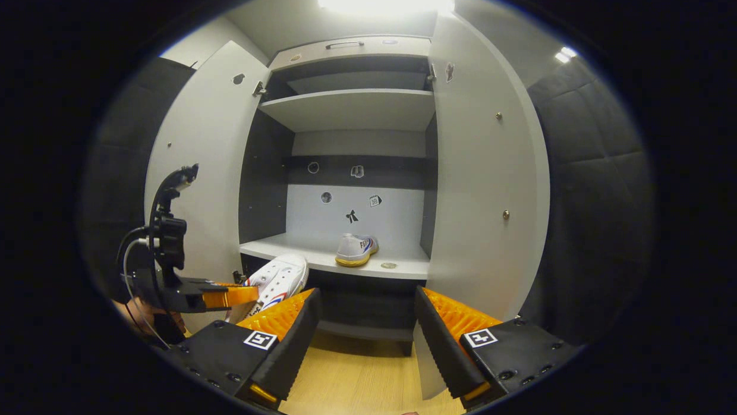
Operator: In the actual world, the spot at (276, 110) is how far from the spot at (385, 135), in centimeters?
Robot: 36.8
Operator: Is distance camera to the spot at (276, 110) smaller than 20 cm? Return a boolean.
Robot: False
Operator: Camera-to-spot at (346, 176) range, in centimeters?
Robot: 62.4
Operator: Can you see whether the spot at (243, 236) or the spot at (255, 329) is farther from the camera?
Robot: spot at (243, 236)
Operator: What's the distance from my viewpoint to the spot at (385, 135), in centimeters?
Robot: 60.3
